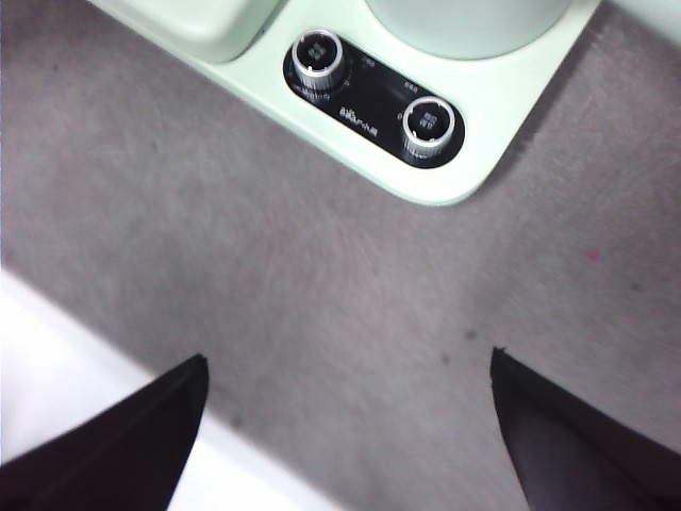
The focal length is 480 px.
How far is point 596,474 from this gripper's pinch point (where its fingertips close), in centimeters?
6.0

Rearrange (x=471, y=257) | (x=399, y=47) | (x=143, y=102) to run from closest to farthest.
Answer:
(x=399, y=47) < (x=471, y=257) < (x=143, y=102)

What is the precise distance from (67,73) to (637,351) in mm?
494

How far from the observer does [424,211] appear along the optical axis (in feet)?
1.215

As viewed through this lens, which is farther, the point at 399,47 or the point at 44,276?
the point at 44,276

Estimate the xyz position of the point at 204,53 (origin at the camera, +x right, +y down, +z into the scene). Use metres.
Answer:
(-0.097, -0.134, 0.323)

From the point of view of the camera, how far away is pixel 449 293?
36.1 centimetres

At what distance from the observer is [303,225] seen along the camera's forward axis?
0.373 metres

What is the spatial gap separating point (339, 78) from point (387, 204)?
101 mm

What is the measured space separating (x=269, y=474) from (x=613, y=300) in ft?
0.920

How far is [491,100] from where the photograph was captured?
0.322m

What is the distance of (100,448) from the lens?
0.259 ft

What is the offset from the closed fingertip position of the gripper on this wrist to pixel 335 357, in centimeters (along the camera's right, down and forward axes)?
(-1.1, 4.7, 23.4)

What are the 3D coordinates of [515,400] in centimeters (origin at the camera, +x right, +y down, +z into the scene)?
(3.6, 3.2, 10.5)

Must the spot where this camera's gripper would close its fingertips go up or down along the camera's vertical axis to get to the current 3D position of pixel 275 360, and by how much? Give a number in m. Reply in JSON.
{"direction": "down", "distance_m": 0.050}

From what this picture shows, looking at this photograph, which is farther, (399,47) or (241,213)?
(241,213)

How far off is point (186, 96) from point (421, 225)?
216 mm

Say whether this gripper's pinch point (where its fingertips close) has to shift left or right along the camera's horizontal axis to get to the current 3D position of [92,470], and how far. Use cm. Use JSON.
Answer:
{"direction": "left", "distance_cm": 4.2}

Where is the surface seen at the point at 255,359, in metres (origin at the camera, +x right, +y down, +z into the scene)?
(-0.070, 0.079, 0.360)

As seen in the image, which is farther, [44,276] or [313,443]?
[44,276]

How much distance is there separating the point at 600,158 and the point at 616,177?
0.061 ft

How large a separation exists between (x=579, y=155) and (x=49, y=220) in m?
0.417

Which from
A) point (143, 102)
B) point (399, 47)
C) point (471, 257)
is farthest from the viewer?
point (143, 102)

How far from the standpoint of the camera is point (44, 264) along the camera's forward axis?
1.240 feet

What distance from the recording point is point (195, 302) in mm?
369

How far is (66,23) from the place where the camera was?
15.80 inches

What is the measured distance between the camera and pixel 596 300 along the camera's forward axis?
0.354m
